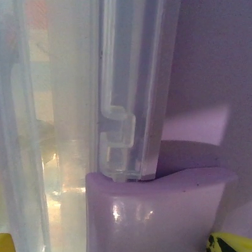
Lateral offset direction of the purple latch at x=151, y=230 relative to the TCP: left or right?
Right.

